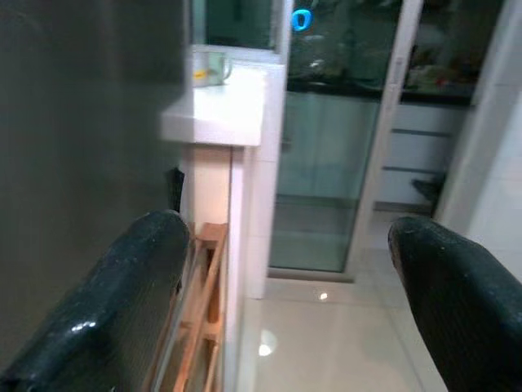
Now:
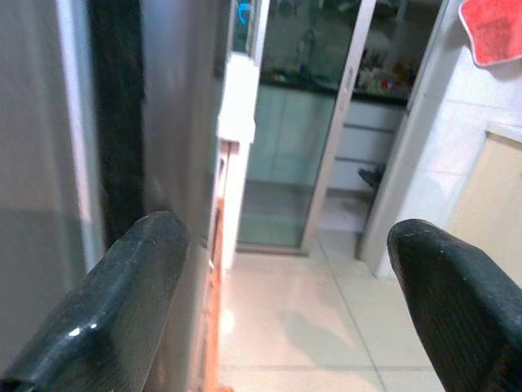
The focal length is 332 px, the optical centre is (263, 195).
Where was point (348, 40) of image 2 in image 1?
[394, 28]
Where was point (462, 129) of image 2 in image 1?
out of view
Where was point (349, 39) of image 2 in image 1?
[395, 26]
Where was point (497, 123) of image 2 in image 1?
out of view
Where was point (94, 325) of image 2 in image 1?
on the gripper
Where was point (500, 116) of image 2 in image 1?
out of view
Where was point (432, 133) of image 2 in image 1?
[508, 132]
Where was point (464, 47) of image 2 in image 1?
out of view
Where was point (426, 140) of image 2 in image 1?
[501, 140]
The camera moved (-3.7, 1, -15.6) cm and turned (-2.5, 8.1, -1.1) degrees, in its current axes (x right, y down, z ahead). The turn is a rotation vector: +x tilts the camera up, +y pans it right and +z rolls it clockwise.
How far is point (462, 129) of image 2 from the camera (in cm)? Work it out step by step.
In image 1: out of view, so can't triangulate
Depth ≈ 115.6 cm
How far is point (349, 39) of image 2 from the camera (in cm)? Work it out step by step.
In image 1: (395, 26)
Lens distortion: small
With the camera's turn undone = (395, 26) rotated by (2.5, -8.1, 1.1) degrees = (349, 18)
Shift in y = 18 - 39 = -21 px
Pixels from centre = 18 - 195 = -177 px
Depth = (focal length * move down - pixels from centre * move ahead) / shift = (332 * 1 - (-177) * (-15.6)) / (-21) = (332 - 2761.2) / (-21) = -2429.2 / (-21) = 115.7 cm
